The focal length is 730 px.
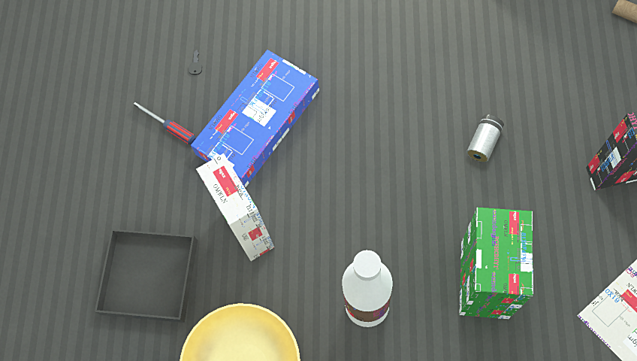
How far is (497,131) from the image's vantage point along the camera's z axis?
104.6cm

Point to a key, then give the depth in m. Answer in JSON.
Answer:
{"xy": [195, 65], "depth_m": 1.145}

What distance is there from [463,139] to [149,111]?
1.559 feet

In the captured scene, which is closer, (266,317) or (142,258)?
(266,317)

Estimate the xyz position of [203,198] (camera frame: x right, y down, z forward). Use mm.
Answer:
(-168, 27, 1068)

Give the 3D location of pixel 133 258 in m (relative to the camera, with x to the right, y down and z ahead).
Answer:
(-0.264, 0.111, 1.040)

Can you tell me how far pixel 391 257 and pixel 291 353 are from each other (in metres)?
0.19

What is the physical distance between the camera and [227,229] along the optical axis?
1.05 meters

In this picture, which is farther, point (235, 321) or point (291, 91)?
point (291, 91)

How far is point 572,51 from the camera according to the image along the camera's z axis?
3.658ft

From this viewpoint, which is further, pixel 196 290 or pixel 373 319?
pixel 196 290

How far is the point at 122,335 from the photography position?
1005 millimetres

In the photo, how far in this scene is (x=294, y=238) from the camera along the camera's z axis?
1039mm

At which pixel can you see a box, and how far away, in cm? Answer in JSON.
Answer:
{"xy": [496, 263], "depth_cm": 84.9}

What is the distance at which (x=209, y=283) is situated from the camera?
1023 mm

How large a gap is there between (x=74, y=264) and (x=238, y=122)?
1.018 ft

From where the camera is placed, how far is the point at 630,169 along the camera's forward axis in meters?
0.98

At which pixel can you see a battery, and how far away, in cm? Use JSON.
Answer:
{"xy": [485, 138], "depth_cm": 103.8}

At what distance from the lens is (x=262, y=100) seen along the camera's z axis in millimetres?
1077

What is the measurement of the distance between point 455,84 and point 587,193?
0.821 ft

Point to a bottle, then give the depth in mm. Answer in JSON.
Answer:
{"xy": [366, 289], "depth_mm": 829}
